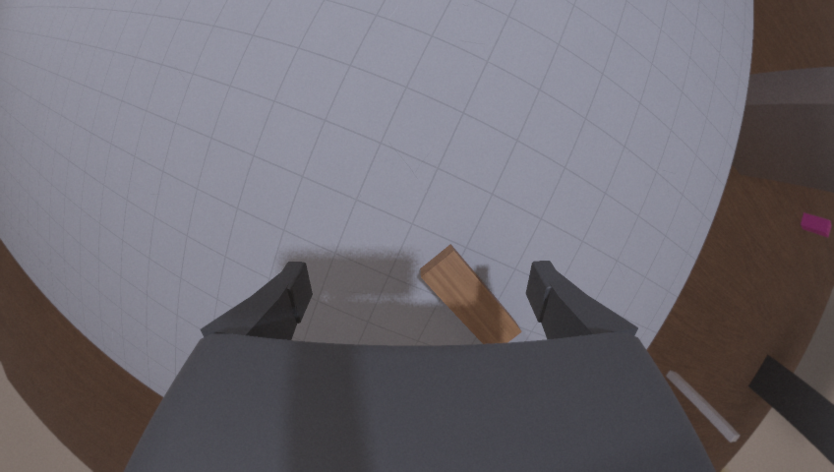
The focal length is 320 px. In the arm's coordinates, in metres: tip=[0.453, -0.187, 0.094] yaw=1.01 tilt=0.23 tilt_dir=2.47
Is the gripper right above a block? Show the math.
Block: pixel (469, 297)
Spot straight below the gripper: (415, 235)
Error right in the image: about 0.036 m
Error up in the image: about -0.040 m
Image right, in the arm's axes = (cos(yaw), sin(yaw)) = (cos(1.01), sin(1.01)) = (0.532, 0.847)
Image up, in the arm's axes = (-sin(yaw), cos(yaw)) = (-0.847, 0.532)
Move = error right * image right + error up * image up = 0.036 * (0.532, 0.847) + (-0.040) * (-0.847, 0.532) = (0.053, 0.009) m
Goal = tip + move = (0.453, -0.187) + (0.053, 0.009) = (0.506, -0.178) m
Length of the move = sqrt(0.053^2 + 0.009^2) = 0.054 m
Lined up (within 0.02 m)? 0.054 >= 0.02, so no
